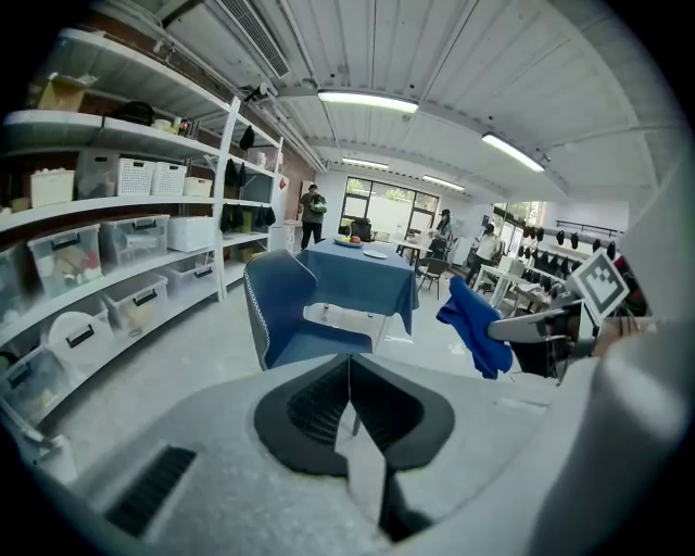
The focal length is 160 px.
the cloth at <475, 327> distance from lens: 7 inches
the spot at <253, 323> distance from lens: 18 inches
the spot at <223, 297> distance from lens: 59 inches
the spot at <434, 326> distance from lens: 70 inches
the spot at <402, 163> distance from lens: 147 inches
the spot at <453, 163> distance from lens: 124 inches
